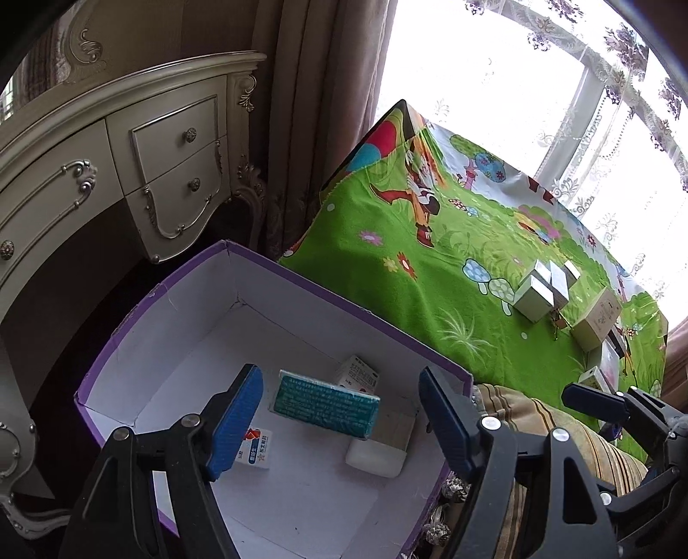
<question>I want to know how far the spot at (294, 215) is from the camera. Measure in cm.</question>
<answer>73.9 cm</answer>
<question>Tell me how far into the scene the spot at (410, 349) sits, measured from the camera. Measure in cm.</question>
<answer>24.1 cm</answer>
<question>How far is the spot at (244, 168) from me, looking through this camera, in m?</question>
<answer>0.580 m</answer>
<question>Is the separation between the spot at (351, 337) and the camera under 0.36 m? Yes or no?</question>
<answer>yes</answer>
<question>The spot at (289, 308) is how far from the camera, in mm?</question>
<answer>299 mm</answer>
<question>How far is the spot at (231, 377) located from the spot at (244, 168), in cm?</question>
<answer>52.1 cm</answer>
